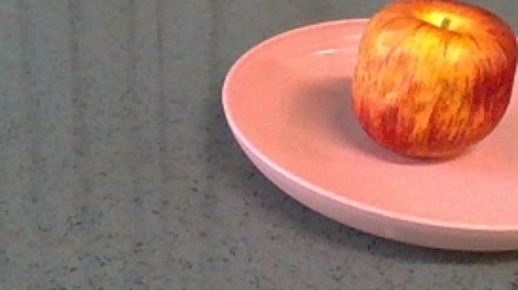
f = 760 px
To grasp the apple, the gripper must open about 6.7 centimetres.
